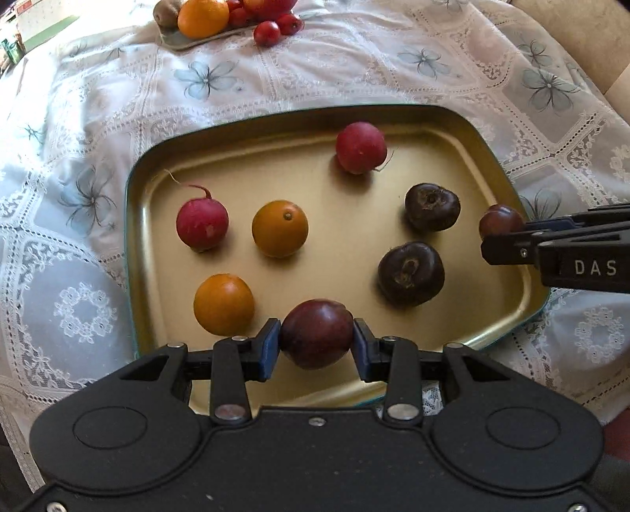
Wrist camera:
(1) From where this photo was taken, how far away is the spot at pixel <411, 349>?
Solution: about 9 centimetres
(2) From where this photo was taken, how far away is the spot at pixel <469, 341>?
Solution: about 20 centimetres
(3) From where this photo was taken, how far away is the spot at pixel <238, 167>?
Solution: about 23 centimetres
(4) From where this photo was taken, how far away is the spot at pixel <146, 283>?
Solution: about 18 centimetres
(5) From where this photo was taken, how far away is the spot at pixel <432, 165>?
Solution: about 25 centimetres
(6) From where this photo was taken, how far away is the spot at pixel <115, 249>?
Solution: about 20 centimetres
